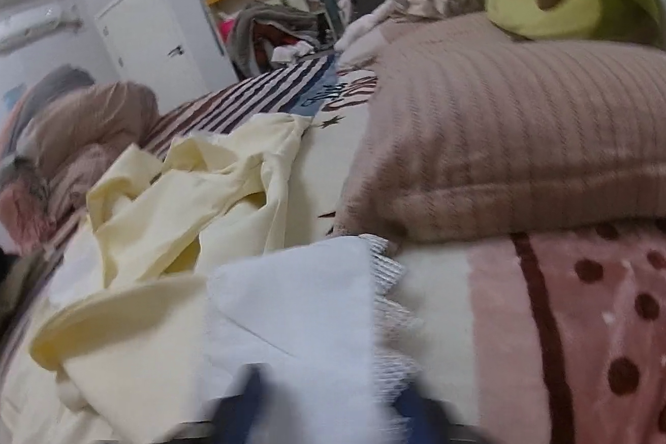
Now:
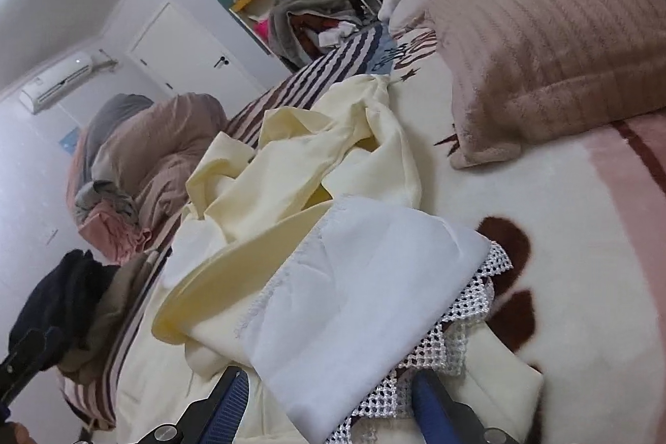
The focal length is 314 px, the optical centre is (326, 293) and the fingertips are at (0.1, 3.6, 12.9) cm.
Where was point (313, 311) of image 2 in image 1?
[155, 386]
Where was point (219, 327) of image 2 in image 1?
[84, 369]
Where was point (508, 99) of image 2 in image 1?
[398, 196]
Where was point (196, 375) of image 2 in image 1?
[64, 406]
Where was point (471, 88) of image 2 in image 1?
[362, 178]
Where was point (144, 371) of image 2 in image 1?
[26, 383]
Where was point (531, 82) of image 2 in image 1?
[429, 182]
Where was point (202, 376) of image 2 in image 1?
[69, 408]
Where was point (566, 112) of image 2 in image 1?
[459, 220]
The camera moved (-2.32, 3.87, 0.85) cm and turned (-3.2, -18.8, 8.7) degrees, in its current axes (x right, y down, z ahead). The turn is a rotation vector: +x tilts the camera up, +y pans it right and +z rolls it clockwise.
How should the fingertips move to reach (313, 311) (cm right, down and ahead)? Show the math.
In image 1: (155, 386)
Lens distortion: too large to triangulate
Estimated depth ≈ 13.5 cm
Right of the camera = (x - centre x) × depth / focal length = (313 - 326) × 13.5 / 314 = -0.6 cm
Down from the camera = (y - centre y) × depth / focal length = (311 - 293) × 13.5 / 314 = 0.8 cm
From the fingertips = (right, down, depth) - fingertips = (-0.6, 0.8, 13.5) - (0.1, 3.6, 12.9) = (-0.7, -2.8, 0.6) cm
Between the fingers? no
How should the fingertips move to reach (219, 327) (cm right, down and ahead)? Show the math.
In image 1: (84, 369)
Lens distortion: too large to triangulate
Estimated depth ≈ 19.0 cm
Right of the camera ≈ -6.8 cm
Down from the camera ≈ 2.2 cm
From the fingertips = (right, down, depth) - fingertips = (-6.8, 2.2, 19.0) - (0.1, 3.6, 12.9) = (-6.9, -1.4, 6.1) cm
Between the fingers? no
